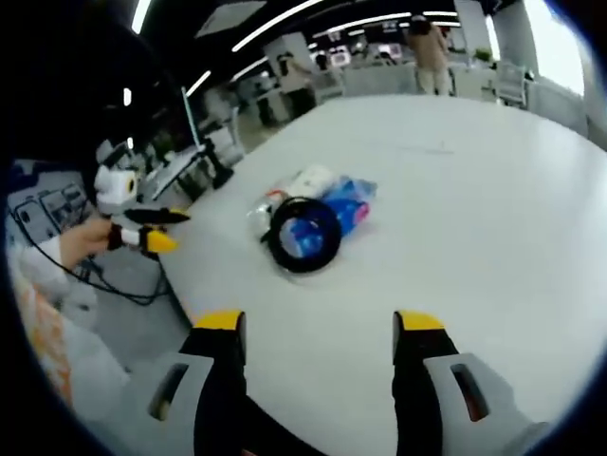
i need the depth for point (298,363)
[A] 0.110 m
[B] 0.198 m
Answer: [B] 0.198 m
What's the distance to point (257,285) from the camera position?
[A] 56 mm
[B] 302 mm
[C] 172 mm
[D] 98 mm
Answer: [B] 302 mm
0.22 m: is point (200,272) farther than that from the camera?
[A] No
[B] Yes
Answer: [B] Yes
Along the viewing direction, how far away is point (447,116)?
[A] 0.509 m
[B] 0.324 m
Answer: [A] 0.509 m
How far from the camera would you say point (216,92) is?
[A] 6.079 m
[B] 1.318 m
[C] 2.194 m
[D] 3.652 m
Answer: [D] 3.652 m
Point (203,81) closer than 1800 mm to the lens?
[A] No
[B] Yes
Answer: [A] No
